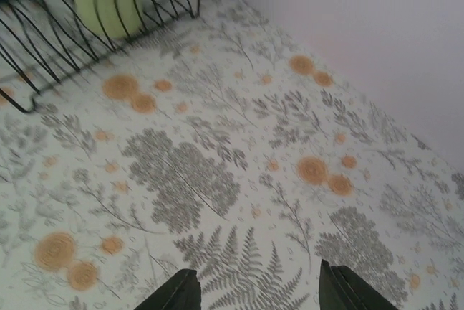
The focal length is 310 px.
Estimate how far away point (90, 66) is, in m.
0.418
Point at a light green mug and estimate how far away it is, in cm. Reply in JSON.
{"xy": [129, 21], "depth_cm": 39.7}
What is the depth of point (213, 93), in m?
0.429
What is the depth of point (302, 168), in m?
0.401
